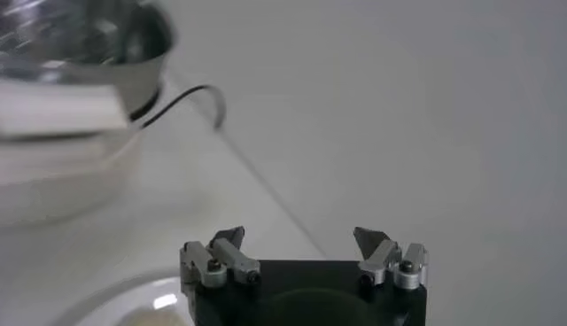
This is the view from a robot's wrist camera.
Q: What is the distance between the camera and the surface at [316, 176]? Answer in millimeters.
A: 530
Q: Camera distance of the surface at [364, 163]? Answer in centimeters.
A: 45.8
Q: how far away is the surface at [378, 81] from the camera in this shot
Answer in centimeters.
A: 42.3
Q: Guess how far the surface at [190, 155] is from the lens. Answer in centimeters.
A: 47.6
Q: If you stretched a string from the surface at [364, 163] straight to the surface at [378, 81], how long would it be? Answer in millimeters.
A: 125
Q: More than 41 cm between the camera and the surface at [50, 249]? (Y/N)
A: N
